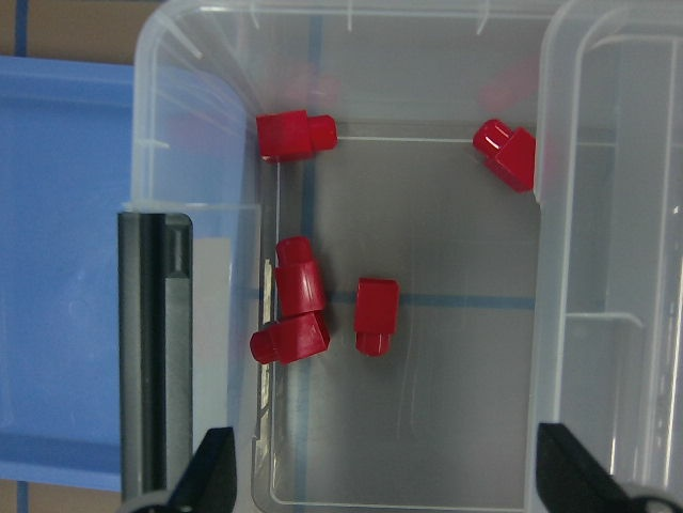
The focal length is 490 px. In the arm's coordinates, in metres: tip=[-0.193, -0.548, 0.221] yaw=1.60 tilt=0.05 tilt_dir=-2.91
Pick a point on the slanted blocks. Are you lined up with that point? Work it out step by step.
Slanted blocks: at (294, 310)
Where the gripper would land: (366, 320)
Error right in the image ≈ -0.053 m
Error up in the image ≈ 0.009 m
Image right, in the arm's axes = (cos(yaw), sin(yaw)) = (cos(1.60), sin(1.60)) = (-0.029, 1.000)
Image up, in the arm's axes = (-sin(yaw), cos(yaw)) = (-1.000, -0.029)
Move = error right * image right + error up * image up = -0.053 * (-0.029, 1.000) + 0.009 * (-1.000, -0.029) = (-0.007, -0.053) m
Goal = tip + move = (-0.193, -0.548) + (-0.007, -0.053) = (-0.200, -0.601) m
Distance to move = sqrt((-0.007)^2 + (-0.053)^2) = 0.053 m
Lined up (within 0.02 m)? 0.053 >= 0.02, so no
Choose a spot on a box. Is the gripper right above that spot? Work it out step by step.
Box: at (197, 48)
Where the gripper would land: (366, 320)
Error right in the image ≈ -0.083 m
Error up in the image ≈ 0.160 m
Image right, in the arm's axes = (cos(yaw), sin(yaw)) = (cos(1.60), sin(1.60)) = (-0.029, 1.000)
Image up, in the arm's axes = (-sin(yaw), cos(yaw)) = (-1.000, -0.029)
Move = error right * image right + error up * image up = -0.083 * (-0.029, 1.000) + 0.160 * (-1.000, -0.029) = (-0.158, -0.088) m
Goal = tip + move = (-0.193, -0.548) + (-0.158, -0.088) = (-0.351, -0.636) m
Distance to move = sqrt((-0.158)^2 + (-0.088)^2) = 0.181 m
Lined up (within 0.02 m)? 0.181 >= 0.02, so no
